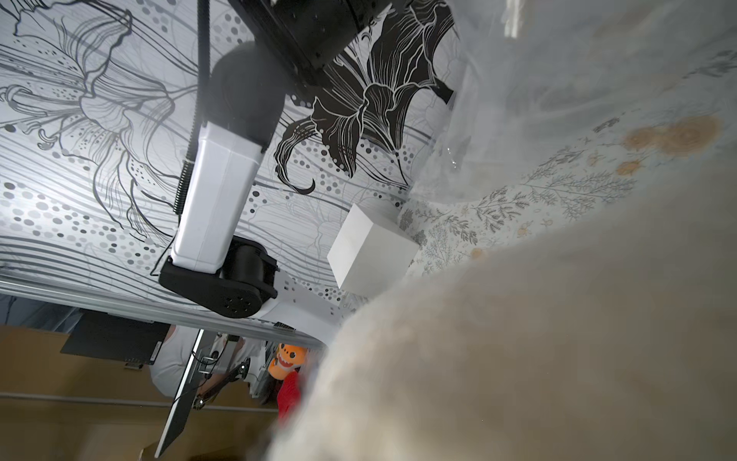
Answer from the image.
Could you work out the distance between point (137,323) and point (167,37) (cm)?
75.9 cm
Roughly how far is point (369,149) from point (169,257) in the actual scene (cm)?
55.6 cm
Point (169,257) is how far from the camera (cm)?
31.3 cm
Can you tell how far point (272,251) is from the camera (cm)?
76.4 cm
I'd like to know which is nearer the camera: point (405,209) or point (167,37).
point (167,37)
